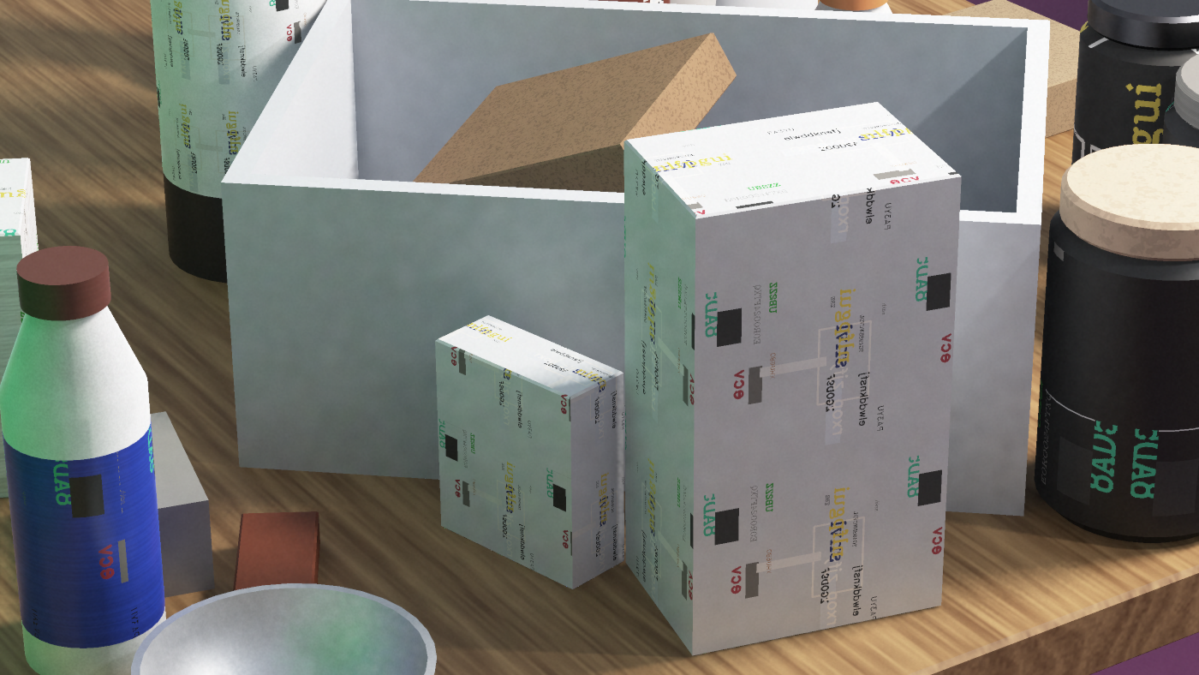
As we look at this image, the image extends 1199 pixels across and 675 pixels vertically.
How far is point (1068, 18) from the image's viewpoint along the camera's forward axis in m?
3.643

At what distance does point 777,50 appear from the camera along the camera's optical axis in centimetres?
136.3

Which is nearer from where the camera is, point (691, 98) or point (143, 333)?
point (691, 98)

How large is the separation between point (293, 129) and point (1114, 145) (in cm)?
35.5

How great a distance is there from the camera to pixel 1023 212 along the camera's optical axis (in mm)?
1183

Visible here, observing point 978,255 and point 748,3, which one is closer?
point 978,255

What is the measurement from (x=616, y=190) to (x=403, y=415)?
0.385 ft

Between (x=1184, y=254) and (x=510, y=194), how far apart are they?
0.243 meters

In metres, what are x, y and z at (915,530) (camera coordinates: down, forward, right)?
(0.068, 1.152, 0.111)

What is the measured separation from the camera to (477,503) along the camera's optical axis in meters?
1.203

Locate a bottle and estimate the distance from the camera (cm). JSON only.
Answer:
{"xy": [80, 472], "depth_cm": 109.2}

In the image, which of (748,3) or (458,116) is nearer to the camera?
(458,116)

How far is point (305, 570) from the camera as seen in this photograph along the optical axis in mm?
1168

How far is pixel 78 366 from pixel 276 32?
1.026 ft

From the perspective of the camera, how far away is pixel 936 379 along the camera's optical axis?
1.127 m

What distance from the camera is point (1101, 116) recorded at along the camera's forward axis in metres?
1.393

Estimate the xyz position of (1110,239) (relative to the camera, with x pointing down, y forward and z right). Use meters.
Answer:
(-0.035, 1.160, 0.180)

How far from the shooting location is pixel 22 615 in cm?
113.4
